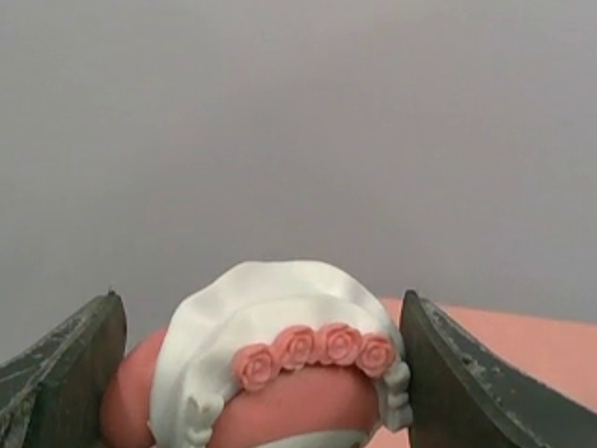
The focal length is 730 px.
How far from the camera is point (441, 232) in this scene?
2.149 feet

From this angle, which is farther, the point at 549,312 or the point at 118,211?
the point at 549,312

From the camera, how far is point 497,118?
603 millimetres

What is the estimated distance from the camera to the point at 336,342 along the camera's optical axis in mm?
121

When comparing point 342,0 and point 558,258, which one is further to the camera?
point 558,258

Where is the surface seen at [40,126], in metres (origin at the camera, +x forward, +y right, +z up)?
(0.548, -0.196, 0.074)

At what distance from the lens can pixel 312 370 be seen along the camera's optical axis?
0.12 m

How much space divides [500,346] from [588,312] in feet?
1.29

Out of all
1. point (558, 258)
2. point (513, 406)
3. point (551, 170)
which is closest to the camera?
point (513, 406)

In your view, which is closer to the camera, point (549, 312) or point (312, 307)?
point (312, 307)

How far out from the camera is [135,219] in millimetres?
601

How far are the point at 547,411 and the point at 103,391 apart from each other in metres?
0.07

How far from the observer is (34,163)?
56.3cm

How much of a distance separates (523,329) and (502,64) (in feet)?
0.84

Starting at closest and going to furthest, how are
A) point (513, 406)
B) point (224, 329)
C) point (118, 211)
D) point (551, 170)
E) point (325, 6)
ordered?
point (513, 406), point (224, 329), point (325, 6), point (118, 211), point (551, 170)

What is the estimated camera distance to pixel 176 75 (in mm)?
544

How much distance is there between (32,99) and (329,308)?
47.1cm

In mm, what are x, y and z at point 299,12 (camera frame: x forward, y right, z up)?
(533, 1, 155)

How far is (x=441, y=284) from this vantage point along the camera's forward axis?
2.250 feet

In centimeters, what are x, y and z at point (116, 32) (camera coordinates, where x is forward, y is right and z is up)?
(52.0, -13.1, 13.8)

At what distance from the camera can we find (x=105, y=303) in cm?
13.5

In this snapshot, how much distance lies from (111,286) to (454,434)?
0.56 m

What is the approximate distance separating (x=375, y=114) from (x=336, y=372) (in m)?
0.48
